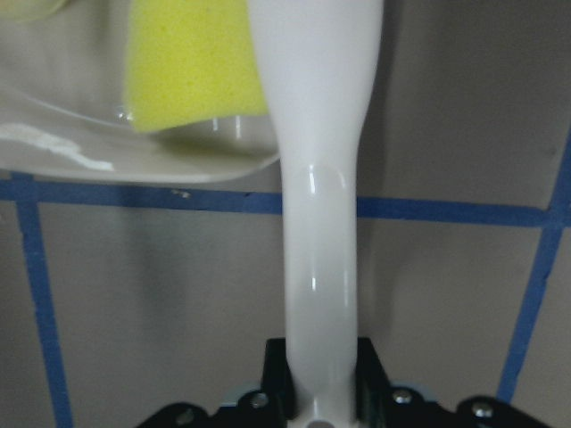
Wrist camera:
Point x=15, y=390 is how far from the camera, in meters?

About 0.221 m.

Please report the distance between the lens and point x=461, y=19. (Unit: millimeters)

It's 160 mm away.

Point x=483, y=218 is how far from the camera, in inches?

The depth is 7.4 in.

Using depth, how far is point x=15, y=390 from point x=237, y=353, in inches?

About 4.8 in, straight-line.

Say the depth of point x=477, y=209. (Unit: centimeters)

18.7 cm, roughly.

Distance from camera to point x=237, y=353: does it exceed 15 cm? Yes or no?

Yes

